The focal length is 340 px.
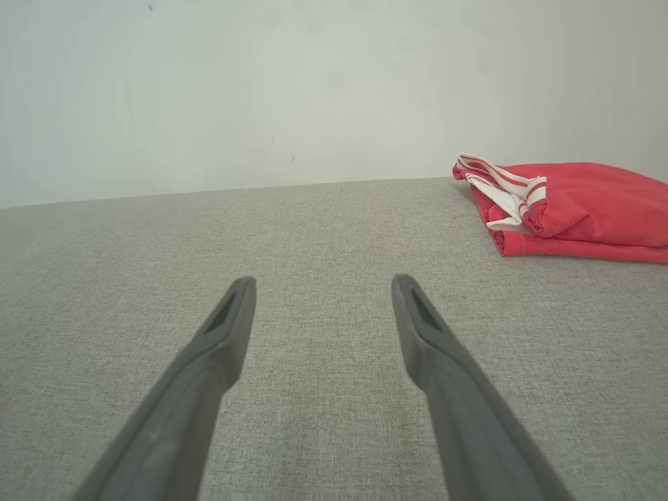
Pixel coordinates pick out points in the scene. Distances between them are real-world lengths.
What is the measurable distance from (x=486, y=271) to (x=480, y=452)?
219mm

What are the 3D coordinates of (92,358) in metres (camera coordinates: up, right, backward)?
(-0.070, -0.157, -0.216)

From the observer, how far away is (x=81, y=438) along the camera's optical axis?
0.173m

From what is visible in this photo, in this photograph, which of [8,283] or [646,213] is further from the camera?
[8,283]

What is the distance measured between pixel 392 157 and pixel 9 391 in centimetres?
56.9

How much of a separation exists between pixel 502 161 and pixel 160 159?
2.011 ft

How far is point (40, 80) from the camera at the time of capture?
592mm

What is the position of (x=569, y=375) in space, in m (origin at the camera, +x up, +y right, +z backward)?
(-0.068, 0.130, -0.180)

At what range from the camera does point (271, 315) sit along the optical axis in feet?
0.766

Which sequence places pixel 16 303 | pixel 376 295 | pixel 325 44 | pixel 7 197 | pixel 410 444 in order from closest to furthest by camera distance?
pixel 410 444 < pixel 376 295 < pixel 16 303 < pixel 325 44 < pixel 7 197

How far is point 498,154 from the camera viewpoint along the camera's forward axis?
1.946ft

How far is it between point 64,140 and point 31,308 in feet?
1.713

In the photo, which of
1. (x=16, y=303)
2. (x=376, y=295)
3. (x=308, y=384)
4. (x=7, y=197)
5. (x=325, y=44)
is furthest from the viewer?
(x=7, y=197)

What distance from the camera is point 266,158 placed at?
2.066 ft

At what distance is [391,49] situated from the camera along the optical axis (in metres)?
0.535

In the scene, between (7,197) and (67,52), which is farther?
(7,197)

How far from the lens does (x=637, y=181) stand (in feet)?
1.059

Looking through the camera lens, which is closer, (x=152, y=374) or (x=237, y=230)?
(x=152, y=374)

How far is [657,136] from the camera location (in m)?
0.557

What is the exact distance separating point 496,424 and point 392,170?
591 mm

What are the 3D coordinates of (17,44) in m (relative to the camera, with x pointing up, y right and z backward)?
(0.344, -0.527, -0.568)

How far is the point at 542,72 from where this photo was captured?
0.532m

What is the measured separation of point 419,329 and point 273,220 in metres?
0.288
